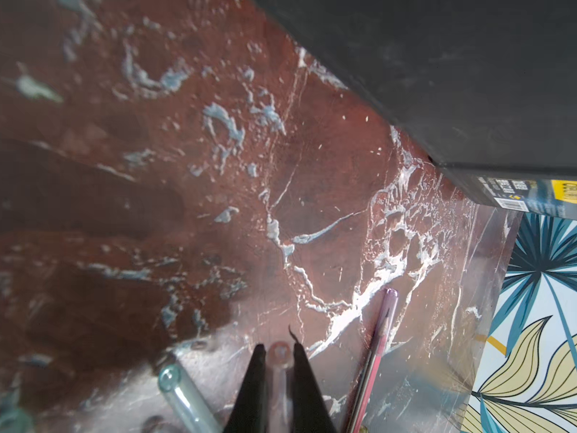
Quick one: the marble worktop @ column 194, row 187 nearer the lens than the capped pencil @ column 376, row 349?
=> Yes.
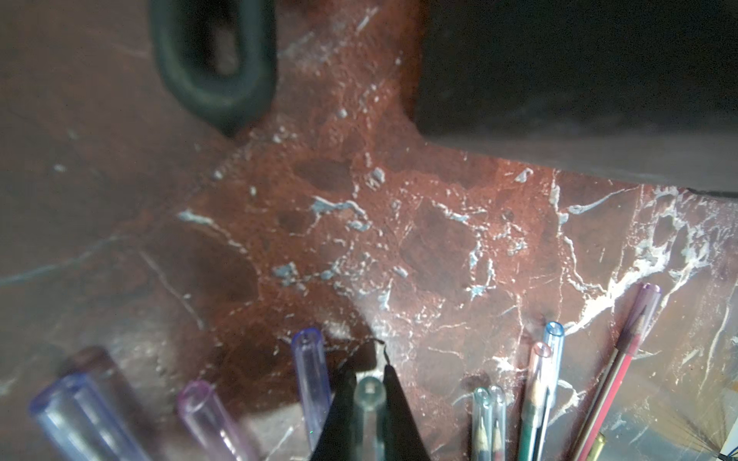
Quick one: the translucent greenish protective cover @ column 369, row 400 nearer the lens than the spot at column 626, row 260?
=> Yes.
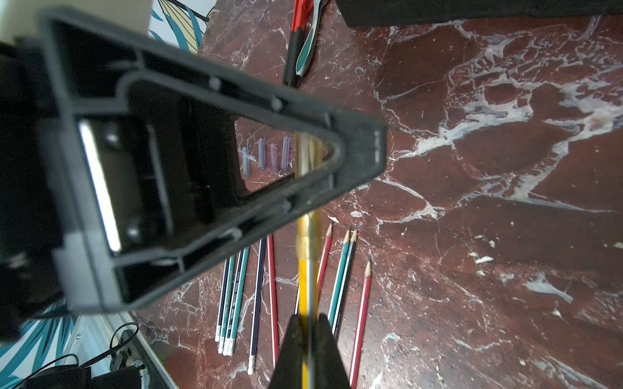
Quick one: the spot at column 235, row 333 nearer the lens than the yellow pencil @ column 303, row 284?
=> No.
